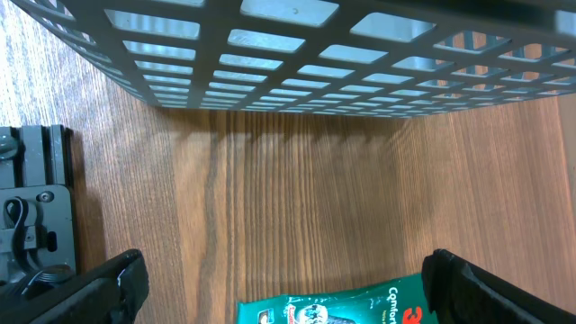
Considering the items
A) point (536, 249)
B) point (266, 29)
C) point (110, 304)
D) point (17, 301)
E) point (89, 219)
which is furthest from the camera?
point (536, 249)

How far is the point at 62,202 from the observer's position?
0.765 ft

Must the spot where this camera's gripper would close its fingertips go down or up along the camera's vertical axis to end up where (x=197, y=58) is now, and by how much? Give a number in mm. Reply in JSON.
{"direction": "up", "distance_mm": 80}

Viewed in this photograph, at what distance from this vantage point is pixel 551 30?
106 millimetres

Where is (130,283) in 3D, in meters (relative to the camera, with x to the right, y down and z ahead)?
(-0.047, 0.035, 0.085)

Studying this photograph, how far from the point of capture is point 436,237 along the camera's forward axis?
0.402m

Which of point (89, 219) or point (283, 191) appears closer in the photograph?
point (89, 219)

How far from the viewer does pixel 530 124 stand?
1.621ft

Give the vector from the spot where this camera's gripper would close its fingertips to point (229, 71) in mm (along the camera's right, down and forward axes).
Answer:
(-30, -81, 54)

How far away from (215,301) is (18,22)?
1.025 ft

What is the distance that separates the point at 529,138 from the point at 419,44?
0.518m

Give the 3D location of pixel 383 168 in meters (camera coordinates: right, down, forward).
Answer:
(0.123, 0.008, 0.379)

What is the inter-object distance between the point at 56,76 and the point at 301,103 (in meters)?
0.224

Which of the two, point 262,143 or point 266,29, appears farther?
point 262,143

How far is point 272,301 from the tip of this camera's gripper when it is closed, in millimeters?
239

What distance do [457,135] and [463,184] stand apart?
74 millimetres

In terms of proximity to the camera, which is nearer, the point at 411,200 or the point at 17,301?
the point at 17,301

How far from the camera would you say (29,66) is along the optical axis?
0.836ft

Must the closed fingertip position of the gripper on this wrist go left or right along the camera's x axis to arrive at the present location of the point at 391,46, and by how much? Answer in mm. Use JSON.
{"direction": "right", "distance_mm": 42}

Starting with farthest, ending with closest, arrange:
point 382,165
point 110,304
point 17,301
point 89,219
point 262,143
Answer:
point 382,165, point 262,143, point 89,219, point 17,301, point 110,304

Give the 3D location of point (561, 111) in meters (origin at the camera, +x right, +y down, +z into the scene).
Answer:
(0.491, -0.093, 0.521)

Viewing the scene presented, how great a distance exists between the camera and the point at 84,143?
0.265 metres

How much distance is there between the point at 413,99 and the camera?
0.221 metres

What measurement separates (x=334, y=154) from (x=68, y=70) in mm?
282

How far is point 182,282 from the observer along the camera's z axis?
28.5cm

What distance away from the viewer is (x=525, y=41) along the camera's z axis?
11.6 cm

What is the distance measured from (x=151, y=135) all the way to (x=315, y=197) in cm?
18.7
